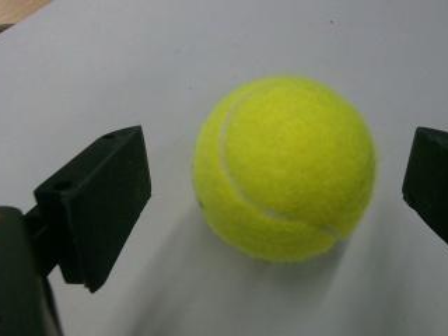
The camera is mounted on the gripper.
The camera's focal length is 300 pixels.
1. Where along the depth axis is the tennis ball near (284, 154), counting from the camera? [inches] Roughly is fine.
About 3 inches.
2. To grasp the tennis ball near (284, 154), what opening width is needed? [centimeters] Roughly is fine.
About 6 centimeters.
